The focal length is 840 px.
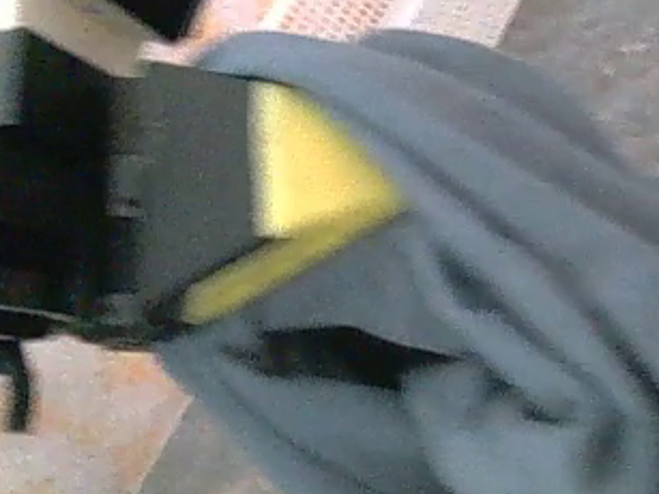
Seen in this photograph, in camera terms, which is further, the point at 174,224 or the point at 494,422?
the point at 174,224

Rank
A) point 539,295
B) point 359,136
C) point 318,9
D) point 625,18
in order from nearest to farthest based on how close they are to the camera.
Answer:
point 539,295 < point 359,136 < point 625,18 < point 318,9

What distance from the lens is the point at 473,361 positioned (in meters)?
0.177

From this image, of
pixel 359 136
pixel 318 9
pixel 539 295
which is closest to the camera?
pixel 539 295

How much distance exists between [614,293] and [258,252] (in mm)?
74

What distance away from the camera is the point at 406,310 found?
0.603 ft

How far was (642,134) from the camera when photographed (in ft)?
1.632

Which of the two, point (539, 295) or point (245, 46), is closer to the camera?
point (539, 295)

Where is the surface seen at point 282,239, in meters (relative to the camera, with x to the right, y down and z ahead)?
(-0.010, -0.002, 0.180)

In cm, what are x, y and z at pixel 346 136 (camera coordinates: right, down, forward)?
(0.4, -2.4, 18.4)

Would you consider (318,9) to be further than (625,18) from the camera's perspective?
Yes

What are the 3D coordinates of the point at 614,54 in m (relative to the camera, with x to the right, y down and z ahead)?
(0.196, -0.132, 0.558)

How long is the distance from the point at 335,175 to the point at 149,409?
649mm

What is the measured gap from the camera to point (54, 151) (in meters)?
0.196

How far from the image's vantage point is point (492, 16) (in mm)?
648

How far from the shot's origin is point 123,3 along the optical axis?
226mm

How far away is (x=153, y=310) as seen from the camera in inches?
7.60

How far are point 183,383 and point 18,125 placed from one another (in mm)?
73

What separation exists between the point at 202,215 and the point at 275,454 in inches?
2.36

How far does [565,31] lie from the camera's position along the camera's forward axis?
61.3 centimetres

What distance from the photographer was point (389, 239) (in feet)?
0.608

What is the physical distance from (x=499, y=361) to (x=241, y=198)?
0.064 metres
